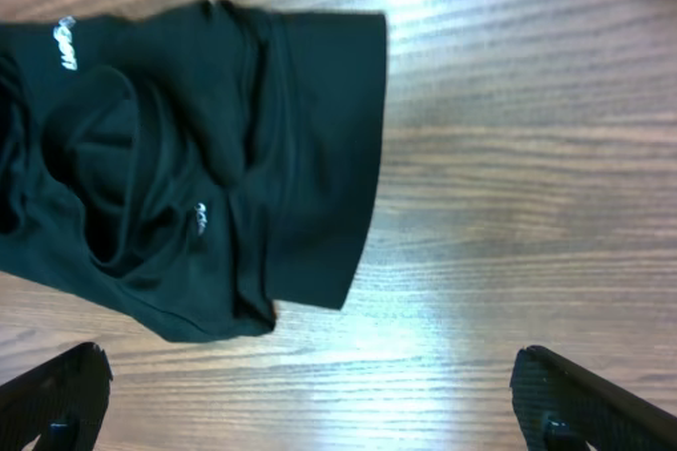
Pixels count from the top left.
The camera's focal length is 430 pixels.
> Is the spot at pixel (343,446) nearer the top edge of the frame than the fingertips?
No.
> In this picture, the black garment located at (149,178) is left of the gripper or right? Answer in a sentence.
To bring the tool in line with the black garment located at (149,178), nudge it left.
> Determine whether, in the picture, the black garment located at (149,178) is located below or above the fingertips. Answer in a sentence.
The black garment located at (149,178) appears above the fingertips in the picture.
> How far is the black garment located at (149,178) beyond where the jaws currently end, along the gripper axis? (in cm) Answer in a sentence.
Along where the gripper points, the separation between its tips and the black garment located at (149,178) is 15.4 cm.
